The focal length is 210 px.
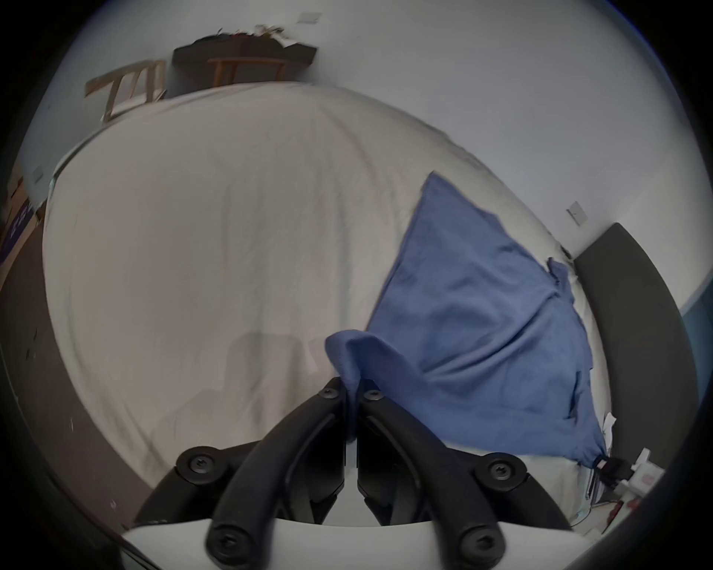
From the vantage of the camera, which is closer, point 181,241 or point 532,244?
point 181,241

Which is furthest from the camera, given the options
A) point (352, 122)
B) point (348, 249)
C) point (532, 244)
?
point (532, 244)

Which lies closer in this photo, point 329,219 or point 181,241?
point 181,241

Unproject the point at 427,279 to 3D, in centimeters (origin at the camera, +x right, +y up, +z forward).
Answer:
(7.4, 0.7, 21.5)

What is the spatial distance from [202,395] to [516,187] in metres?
1.556

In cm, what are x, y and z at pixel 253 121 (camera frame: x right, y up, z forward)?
(-19.8, 31.6, 29.2)

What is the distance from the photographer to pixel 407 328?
178 millimetres

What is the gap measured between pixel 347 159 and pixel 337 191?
107 millimetres

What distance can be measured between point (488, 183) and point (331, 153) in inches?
29.44

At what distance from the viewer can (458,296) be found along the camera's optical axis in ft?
0.719

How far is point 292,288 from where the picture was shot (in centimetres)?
15.8

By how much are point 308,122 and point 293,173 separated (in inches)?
9.44

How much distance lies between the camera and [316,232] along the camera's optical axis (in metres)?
0.194

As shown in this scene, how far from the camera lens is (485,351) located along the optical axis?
0.194 m

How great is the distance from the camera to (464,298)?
22.0 centimetres

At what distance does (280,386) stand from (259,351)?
1.06 inches

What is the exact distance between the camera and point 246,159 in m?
0.219

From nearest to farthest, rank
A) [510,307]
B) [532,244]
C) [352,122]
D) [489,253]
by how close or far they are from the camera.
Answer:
[510,307] → [489,253] → [352,122] → [532,244]

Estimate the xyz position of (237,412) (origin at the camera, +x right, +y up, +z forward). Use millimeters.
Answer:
(-73, -78, 102)

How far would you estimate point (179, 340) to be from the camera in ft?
0.351

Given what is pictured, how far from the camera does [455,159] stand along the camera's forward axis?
679 millimetres

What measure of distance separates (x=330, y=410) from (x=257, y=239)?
150mm

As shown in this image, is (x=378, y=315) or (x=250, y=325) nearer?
(x=250, y=325)
